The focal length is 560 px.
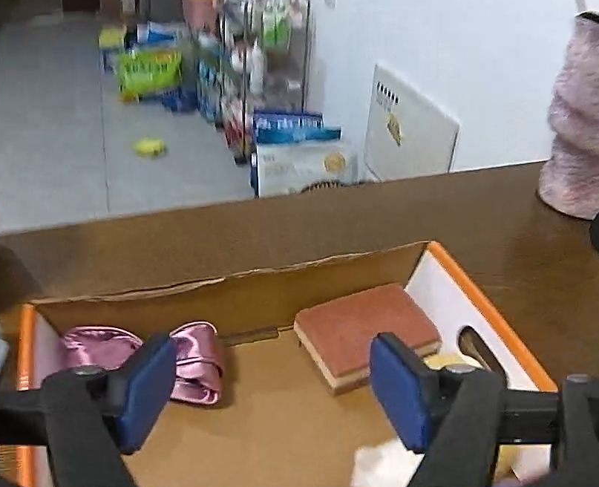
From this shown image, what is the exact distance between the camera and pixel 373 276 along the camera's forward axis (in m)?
0.448

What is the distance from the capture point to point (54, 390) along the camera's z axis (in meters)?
0.095

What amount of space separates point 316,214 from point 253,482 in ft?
1.070

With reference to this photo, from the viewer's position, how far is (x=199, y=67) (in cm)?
247.3

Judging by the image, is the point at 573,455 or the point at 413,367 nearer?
the point at 573,455

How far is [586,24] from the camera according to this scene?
51.9 centimetres

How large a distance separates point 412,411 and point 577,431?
3.5 cm

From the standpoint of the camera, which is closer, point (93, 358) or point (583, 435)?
point (583, 435)

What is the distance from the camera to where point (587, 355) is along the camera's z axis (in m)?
0.444

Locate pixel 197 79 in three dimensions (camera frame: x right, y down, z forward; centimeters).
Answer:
(-47.5, -76.5, 249.8)

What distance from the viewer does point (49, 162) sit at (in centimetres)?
210.1

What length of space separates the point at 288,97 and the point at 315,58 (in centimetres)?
21.4

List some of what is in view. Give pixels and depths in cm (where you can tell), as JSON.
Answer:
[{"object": "sponge", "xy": [364, 334]}, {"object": "cardboard box", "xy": [482, 308], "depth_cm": 39.0}]

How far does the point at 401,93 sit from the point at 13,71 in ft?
8.512

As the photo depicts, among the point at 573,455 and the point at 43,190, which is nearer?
the point at 573,455

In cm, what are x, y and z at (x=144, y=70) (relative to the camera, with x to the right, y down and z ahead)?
(-74.9, -83.1, 252.7)

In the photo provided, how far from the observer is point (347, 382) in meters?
0.391

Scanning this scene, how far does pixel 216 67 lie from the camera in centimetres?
226.6
